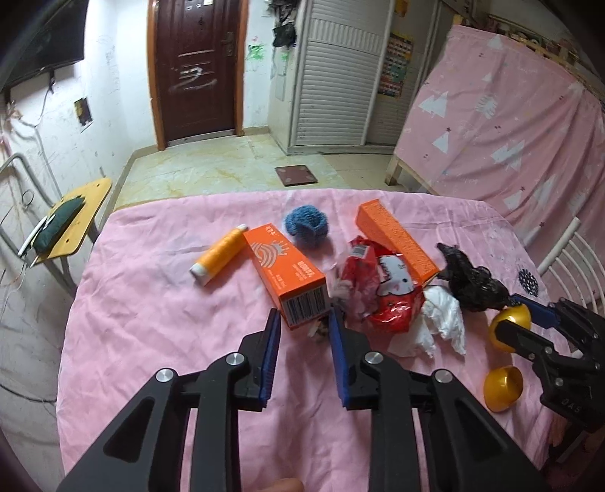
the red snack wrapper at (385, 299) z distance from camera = 12.8 centimeters
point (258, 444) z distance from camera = 9.8 centimeters
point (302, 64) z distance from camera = 125.5 centimeters
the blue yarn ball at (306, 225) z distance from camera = 17.6 centimeters
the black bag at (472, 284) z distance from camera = 13.9 centimeters
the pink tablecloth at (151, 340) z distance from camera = 12.6 centimeters
